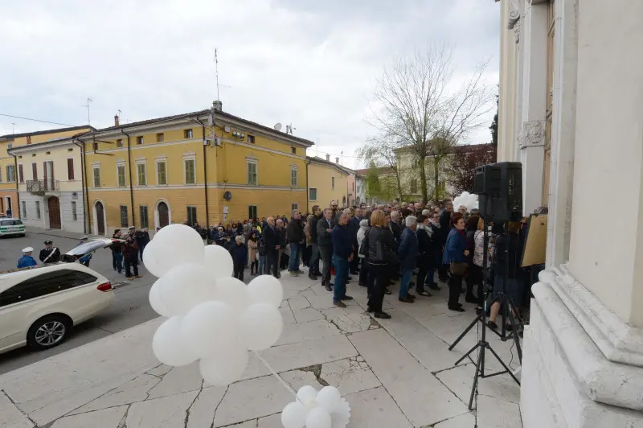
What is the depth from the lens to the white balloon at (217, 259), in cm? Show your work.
Opposite edges: (217, 245), (217, 278)
Physical span parallel to the image plane: about 28.4 cm
Span in pixels = 278 - 245 = 33 px
Focal length: about 300 px
Depth = focal length * physical span / span in pixels = 300 * 28.4 / 33 = 258.2 cm
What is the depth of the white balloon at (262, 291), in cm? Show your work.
Opposite edges: (247, 290), (283, 290)
Physical span parallel to the image plane: about 31.1 cm
Span in pixels = 283 - 247 = 36 px
Depth = focal length * physical span / span in pixels = 300 * 31.1 / 36 = 259.2 cm
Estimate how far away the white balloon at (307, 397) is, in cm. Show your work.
Opposite edges: (307, 385), (307, 407)
Physical span parallel to the image plane: about 19.0 cm
Span in pixels = 407 - 385 = 22 px
Depth = focal length * physical span / span in pixels = 300 * 19.0 / 22 = 259.1 cm
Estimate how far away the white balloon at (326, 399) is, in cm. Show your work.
Opposite edges: (319, 390), (338, 404)
Physical span parallel to the image plane: about 20.4 cm
Span in pixels = sqrt((338 - 319)^2 + (404 - 390)^2) = 24 px
Depth = focal length * physical span / span in pixels = 300 * 20.4 / 24 = 255.0 cm
